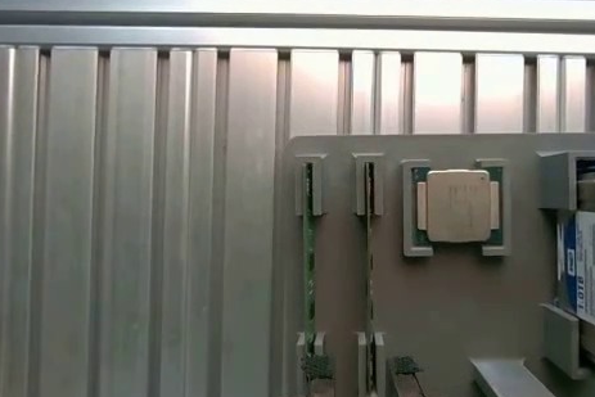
- Does the square silver processor chip at pixel 458,195 have a width below 5.1 cm? Answer in JSON.
- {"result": true}
- Must the square silver processor chip at pixel 458,195 go left or right to be in the horizontal centre of the picture? Answer in JSON.
- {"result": "left"}
